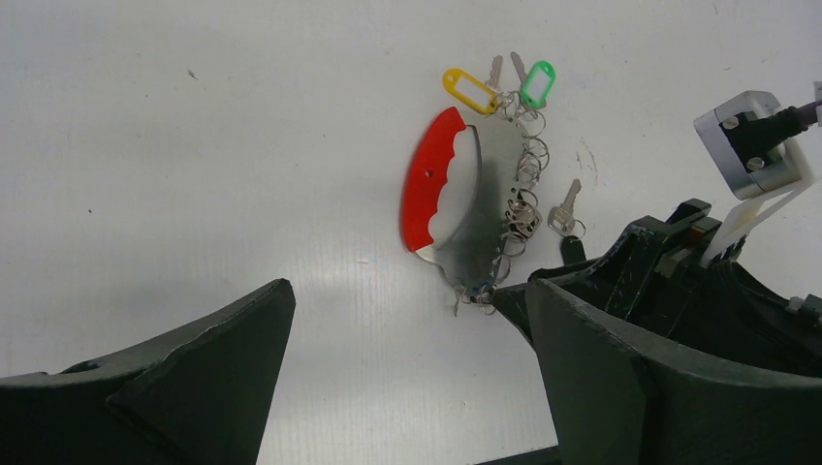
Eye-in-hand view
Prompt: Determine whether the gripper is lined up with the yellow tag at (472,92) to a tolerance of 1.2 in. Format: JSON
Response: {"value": false}

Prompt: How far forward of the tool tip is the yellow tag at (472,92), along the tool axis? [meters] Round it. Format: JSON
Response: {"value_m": 0.22}

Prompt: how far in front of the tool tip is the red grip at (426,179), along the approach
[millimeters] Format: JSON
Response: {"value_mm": 148}

